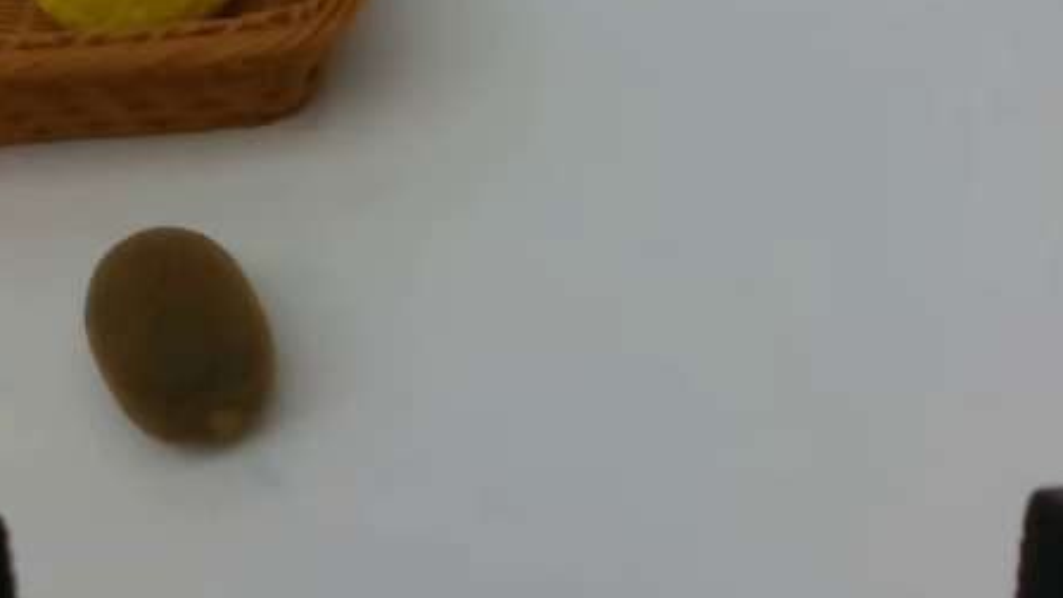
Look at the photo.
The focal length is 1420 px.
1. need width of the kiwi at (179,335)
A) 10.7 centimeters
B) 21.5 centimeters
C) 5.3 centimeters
C
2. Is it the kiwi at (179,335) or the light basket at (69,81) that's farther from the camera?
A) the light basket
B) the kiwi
A
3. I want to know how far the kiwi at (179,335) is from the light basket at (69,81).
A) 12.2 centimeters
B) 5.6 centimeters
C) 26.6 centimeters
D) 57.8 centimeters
A
